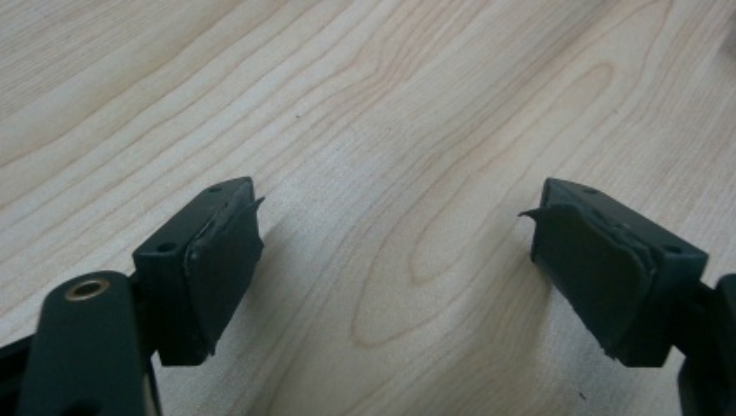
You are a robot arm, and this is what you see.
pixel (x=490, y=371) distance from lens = 91 mm
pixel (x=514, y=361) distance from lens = 92 mm
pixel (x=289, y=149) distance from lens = 116 mm
